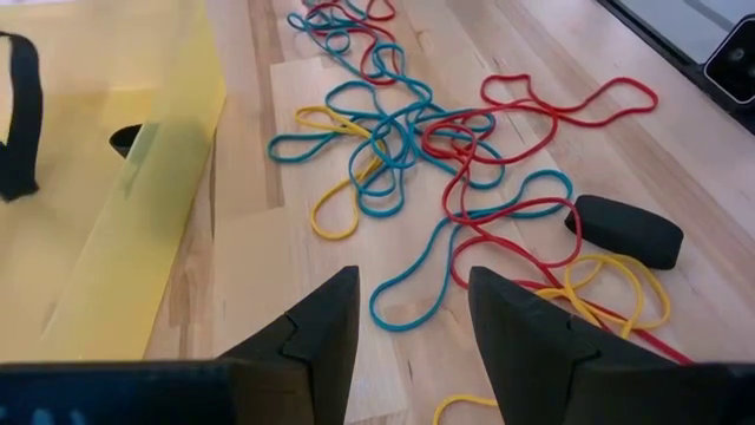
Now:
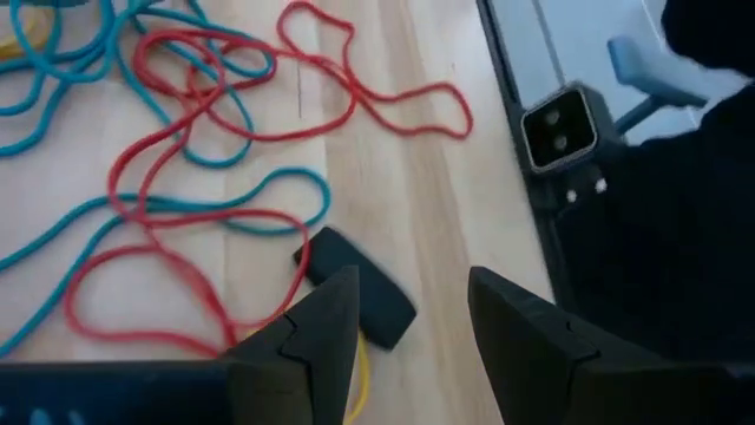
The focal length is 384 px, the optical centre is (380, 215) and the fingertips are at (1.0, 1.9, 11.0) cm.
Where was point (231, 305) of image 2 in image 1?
[539, 259]
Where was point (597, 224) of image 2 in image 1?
out of view
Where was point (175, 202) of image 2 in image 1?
[480, 211]
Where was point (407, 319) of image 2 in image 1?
[678, 241]
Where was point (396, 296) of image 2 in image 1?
[663, 224]
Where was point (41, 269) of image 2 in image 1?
[434, 263]
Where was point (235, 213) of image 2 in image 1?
[517, 206]
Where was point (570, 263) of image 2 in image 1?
out of view
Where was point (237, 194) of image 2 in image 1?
[511, 197]
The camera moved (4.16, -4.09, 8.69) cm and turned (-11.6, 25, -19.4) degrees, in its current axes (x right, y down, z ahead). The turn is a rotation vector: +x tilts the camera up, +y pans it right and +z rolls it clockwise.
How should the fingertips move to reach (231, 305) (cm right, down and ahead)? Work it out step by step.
Match in image 1: (539, 259)
Lens distortion: small
With the camera's turn undone = (539, 259) rotated by (11.6, -25, 19.4) degrees = (356, 200)
Disparity in x = 356 − 231 = 125 px
Pixels from centre = 356 − 380 = -24 px
Depth = (focal length × move right − pixels from centre × move ahead) / disparity = (384 × 4.16 − (-24) × 8.69) / 125 = (1597.44 − (-208.56)) / 125 = 1806 / 125 = 14.4 cm
Right of the camera = (x − centre x) × depth / focal length = (231 − 380) × 14.4 / 384 = -5.6 cm
Down from the camera = (y − centre y) × depth / focal length = (305 − 215) × 14.4 / 384 = 3.4 cm
From the fingertips = (right, down, depth) − fingertips = (-5.6, 3.4, 14.4) − (1.0, 1.9, 11.0) = (-6.6, 1.5, 3.4) cm
Between the fingers? no
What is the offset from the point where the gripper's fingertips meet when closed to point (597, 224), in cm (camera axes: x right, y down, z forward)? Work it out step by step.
Match in image 1: out of view, so can't triangulate
Depth by eye ≈ 24.5 cm
Right of the camera ≈ 14.0 cm
Down from the camera ≈ 0.6 cm
From the fingertips = (right, down, depth) − fingertips = (14.0, 0.6, 24.5) − (1.0, 1.9, 11.0) = (13.0, -1.3, 13.5) cm
Between the fingers? no
